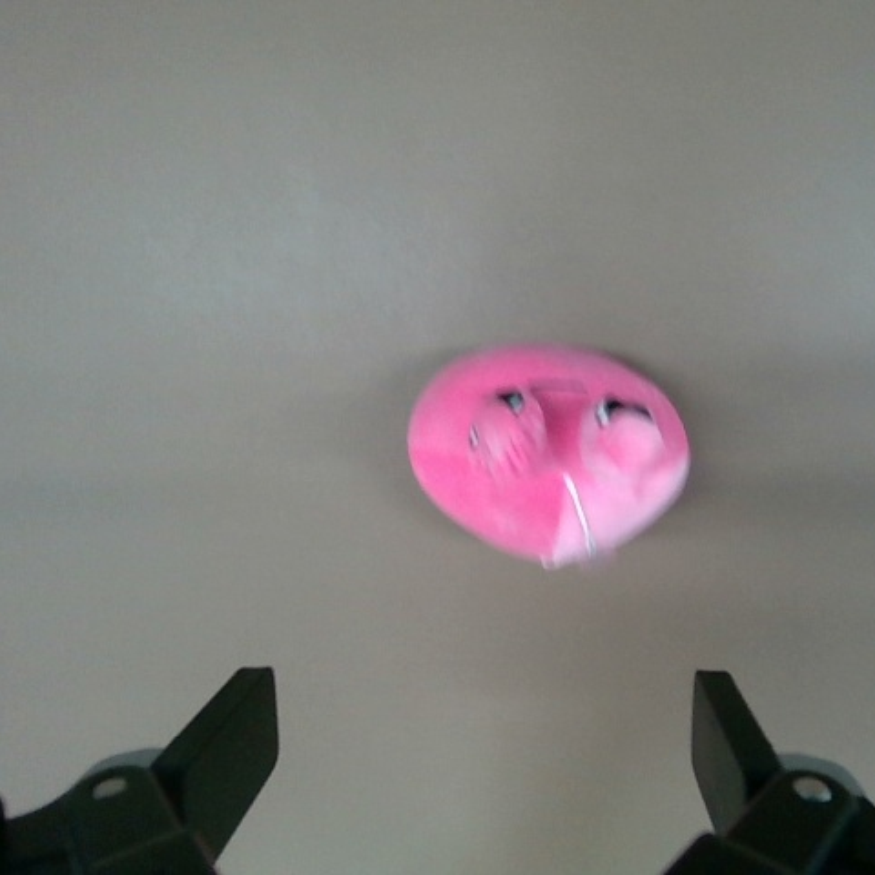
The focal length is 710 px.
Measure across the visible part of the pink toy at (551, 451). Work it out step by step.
Physical size ≈ 17.5 cm
Endpoints: (431, 384), (660, 512)
Size in pixels = √((660 - 431)² + (512 - 384)²) = 262 px
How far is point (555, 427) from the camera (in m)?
0.413
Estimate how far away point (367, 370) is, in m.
0.554
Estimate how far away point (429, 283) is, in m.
0.540
